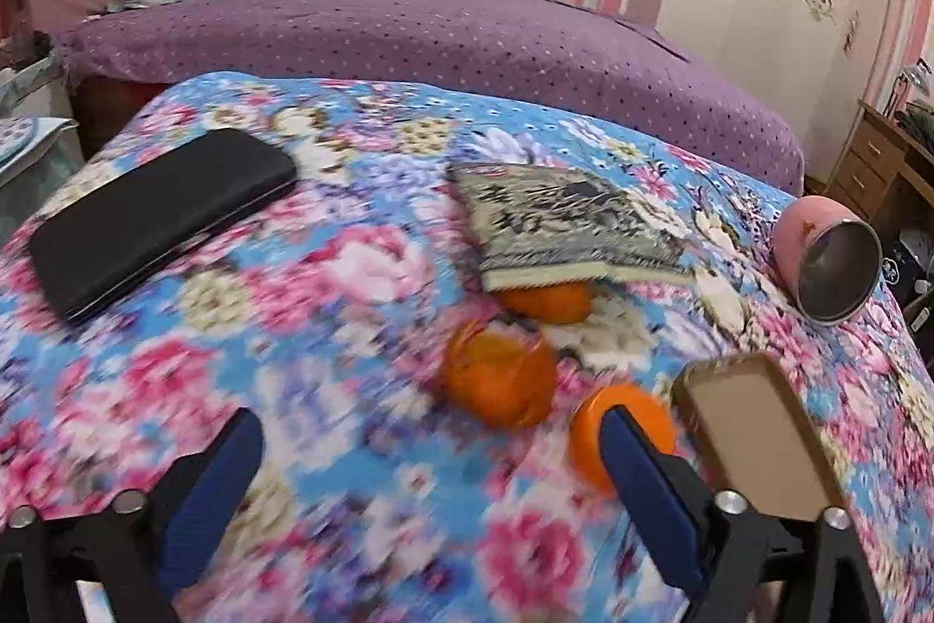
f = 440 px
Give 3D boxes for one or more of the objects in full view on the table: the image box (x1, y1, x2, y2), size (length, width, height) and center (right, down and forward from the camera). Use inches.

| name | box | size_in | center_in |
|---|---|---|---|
| orange fruit | [440, 321, 557, 429] | [1.5, 1.0, 0.9] | [0.4, 0.9, 5.6] |

